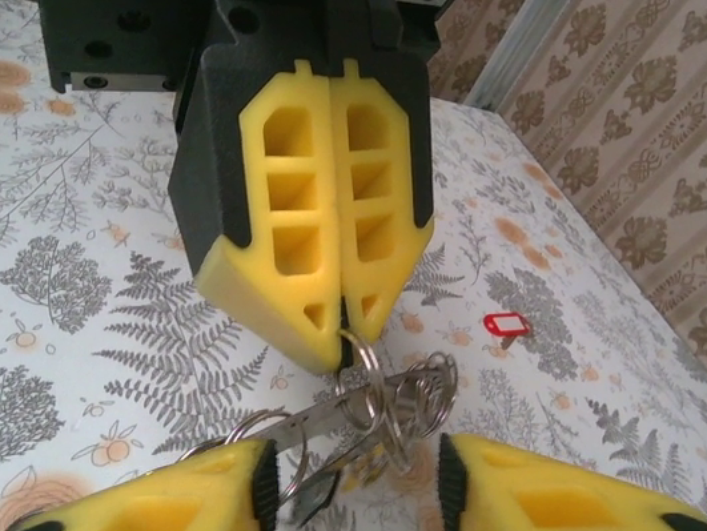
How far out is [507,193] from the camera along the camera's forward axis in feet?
2.071

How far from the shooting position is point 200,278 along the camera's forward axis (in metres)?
0.118

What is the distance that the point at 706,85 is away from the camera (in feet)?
1.920

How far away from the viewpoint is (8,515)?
22.4cm

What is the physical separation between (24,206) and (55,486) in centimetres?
18.9

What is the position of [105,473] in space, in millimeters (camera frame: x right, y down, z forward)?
(-120, 101, 250)

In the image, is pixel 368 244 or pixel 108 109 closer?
pixel 368 244

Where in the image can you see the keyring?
[392, 397]

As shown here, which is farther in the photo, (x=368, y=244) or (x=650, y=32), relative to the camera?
(x=650, y=32)

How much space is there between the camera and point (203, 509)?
0.068m

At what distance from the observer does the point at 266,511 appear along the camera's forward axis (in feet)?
0.270

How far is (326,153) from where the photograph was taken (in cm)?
11.0

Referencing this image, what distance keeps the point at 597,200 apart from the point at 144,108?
22.47 inches

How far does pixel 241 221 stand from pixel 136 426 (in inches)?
8.41

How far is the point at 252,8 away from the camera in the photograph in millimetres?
105

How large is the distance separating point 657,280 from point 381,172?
0.621m

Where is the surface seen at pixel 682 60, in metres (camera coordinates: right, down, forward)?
(0.391, -0.244, 0.610)

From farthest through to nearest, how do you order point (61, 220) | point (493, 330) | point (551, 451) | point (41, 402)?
point (493, 330) → point (551, 451) → point (61, 220) → point (41, 402)
